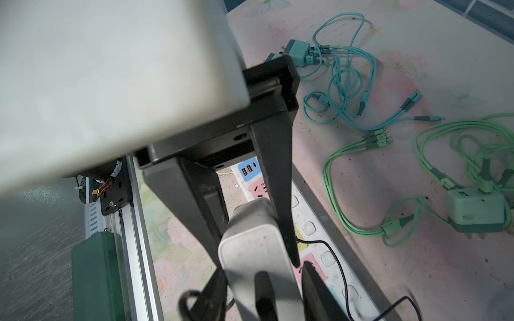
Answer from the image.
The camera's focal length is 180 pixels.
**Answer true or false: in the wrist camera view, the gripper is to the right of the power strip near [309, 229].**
false

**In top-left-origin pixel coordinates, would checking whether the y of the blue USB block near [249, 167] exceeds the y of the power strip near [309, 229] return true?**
no

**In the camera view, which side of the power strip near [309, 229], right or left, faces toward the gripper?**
left

